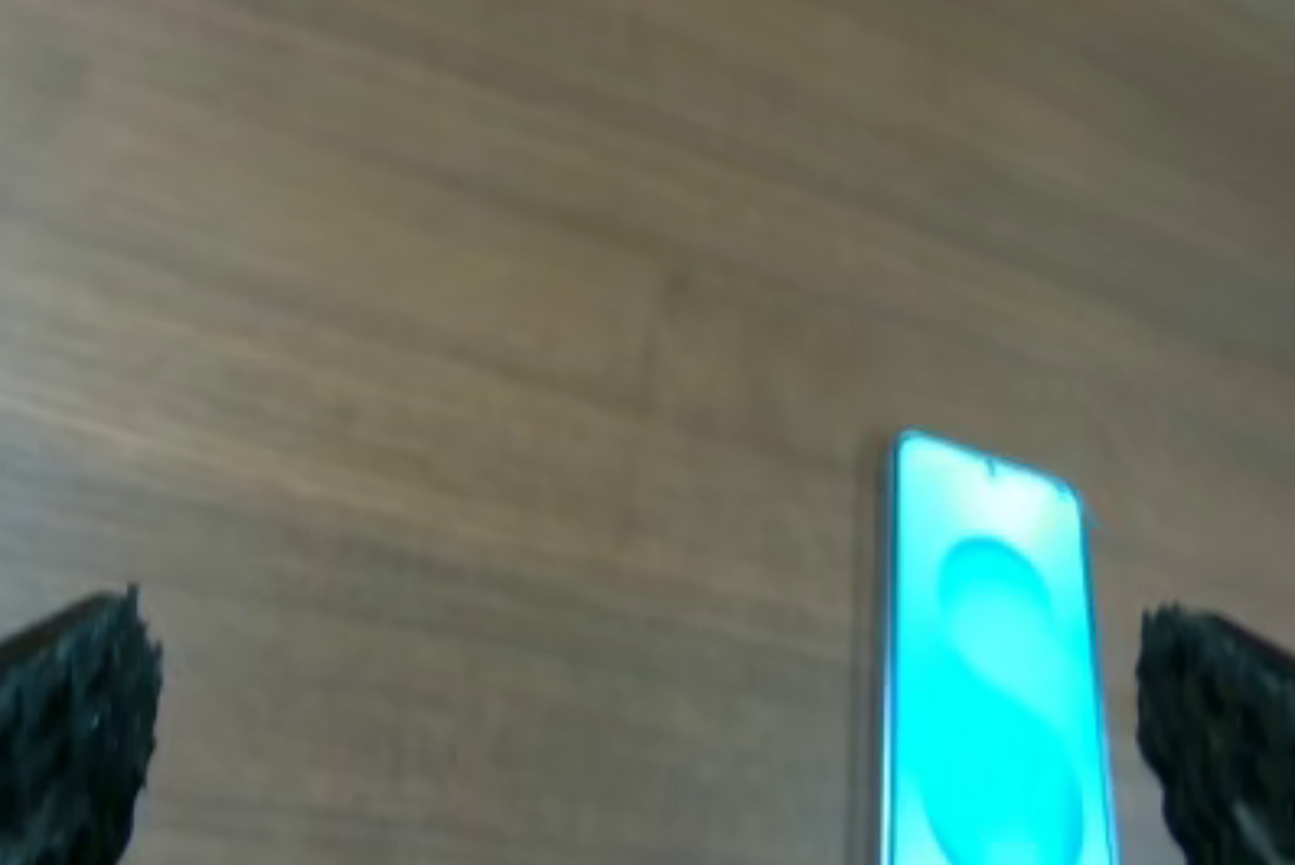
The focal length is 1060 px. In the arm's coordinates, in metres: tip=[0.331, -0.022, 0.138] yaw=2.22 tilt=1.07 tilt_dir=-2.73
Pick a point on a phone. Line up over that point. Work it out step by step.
Phone: at (996, 726)
Spot straight below the gripper: (364, 816)
Offset right in the picture: about 0.161 m
Offset up in the picture: about 0.028 m
Picture right, in the arm's axes = (cos(yaw), sin(yaw)) = (cos(2.22), sin(2.22)) = (-0.605, 0.797)
Picture up, in the arm's axes = (-sin(yaw), cos(yaw)) = (-0.797, -0.605)
Move = offset right * picture right + offset up * picture up = 0.161 * (-0.605, 0.797) + 0.028 * (-0.797, -0.605) = (-0.120, 0.111) m
New position = tip + move = (0.331, -0.022) + (-0.120, 0.111) = (0.211, 0.089) m
Distance to move = sqrt((-0.120)^2 + 0.111^2) = 0.163 m
Lined up to begin with (within 0.02 m)? 0.163 >= 0.02, so no
